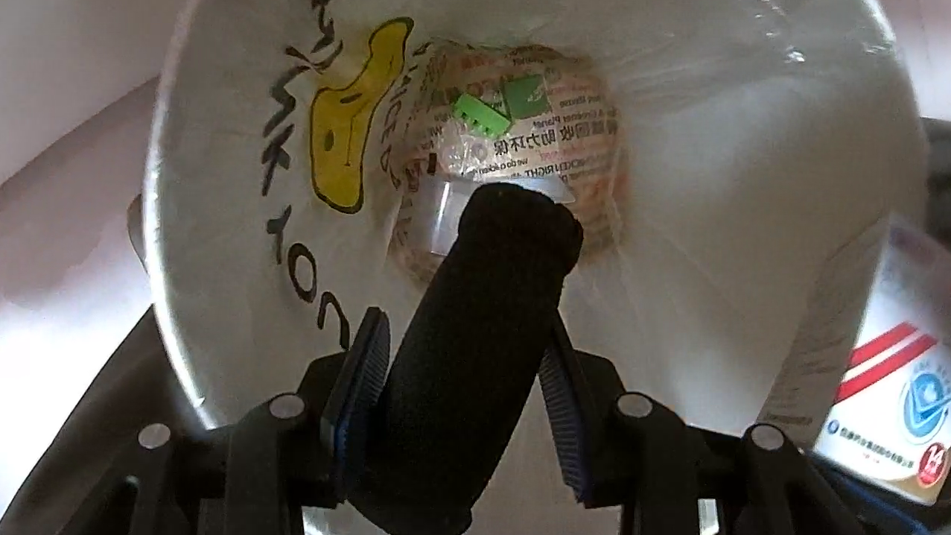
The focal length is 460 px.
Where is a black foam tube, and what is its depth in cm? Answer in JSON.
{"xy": [470, 353], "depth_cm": 9.4}
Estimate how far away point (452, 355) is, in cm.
9.4
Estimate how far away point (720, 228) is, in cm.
23.1
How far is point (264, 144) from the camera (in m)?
0.146
